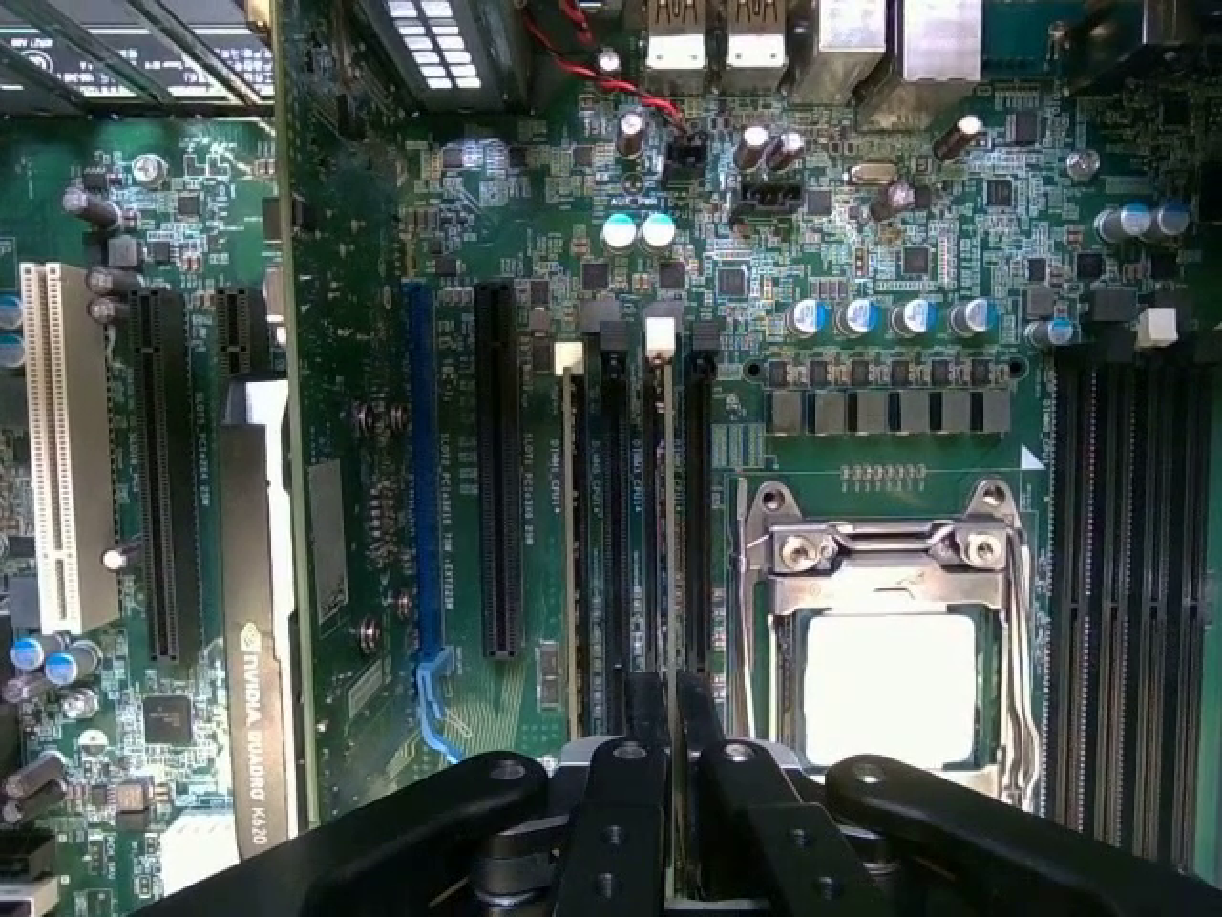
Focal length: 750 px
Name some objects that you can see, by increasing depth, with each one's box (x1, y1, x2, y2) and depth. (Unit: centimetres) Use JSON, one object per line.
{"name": "white PCI slot", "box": [21, 262, 120, 632], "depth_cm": 17.0}
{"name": "cylindrical capacitor", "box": [615, 111, 647, 159], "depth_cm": 17.1}
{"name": "cylindrical capacitor", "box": [733, 124, 769, 172], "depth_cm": 17.2}
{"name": "cylindrical capacitor", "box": [764, 130, 806, 172], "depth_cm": 17.3}
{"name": "cylindrical capacitor", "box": [61, 185, 122, 231], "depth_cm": 17.6}
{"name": "cylindrical capacitor", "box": [601, 212, 638, 254], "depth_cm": 17.7}
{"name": "cylindrical capacitor", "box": [932, 115, 985, 162], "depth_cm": 17.8}
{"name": "black PCI slot", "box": [130, 290, 202, 663], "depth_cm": 17.9}
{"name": "cylindrical capacitor", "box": [1140, 201, 1191, 245], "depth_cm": 17.9}
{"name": "cylindrical capacitor", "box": [890, 298, 936, 338], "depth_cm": 18.0}
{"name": "cylindrical capacitor", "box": [947, 298, 995, 338], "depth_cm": 18.0}
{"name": "cylindrical capacitor", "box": [10, 632, 69, 672], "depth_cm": 18.0}
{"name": "cylindrical capacitor", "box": [785, 298, 829, 338], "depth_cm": 18.0}
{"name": "cylindrical capacitor", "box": [44, 640, 101, 686], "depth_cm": 18.0}
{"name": "cylindrical capacitor", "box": [1023, 317, 1077, 350], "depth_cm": 18.1}
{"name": "cylindrical capacitor", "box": [1094, 203, 1151, 245], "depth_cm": 18.1}
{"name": "cylindrical capacitor", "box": [834, 298, 878, 336], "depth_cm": 18.1}
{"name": "black PCI slot", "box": [474, 281, 525, 661], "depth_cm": 18.2}

